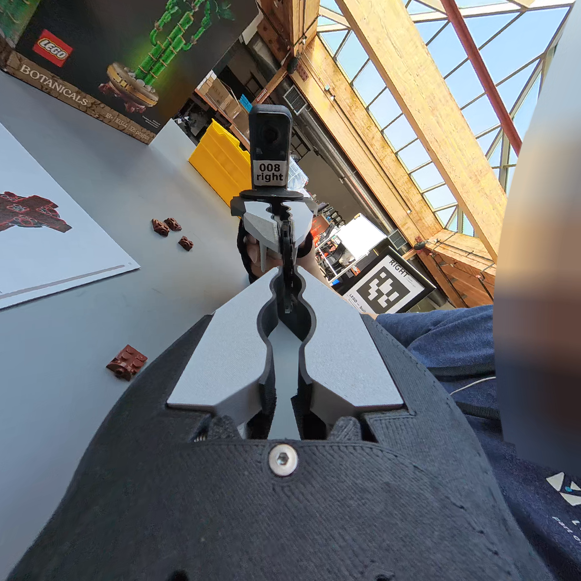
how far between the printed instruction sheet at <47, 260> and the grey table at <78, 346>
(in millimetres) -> 63
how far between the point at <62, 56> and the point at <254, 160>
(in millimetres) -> 223
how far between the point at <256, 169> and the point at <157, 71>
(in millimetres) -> 212
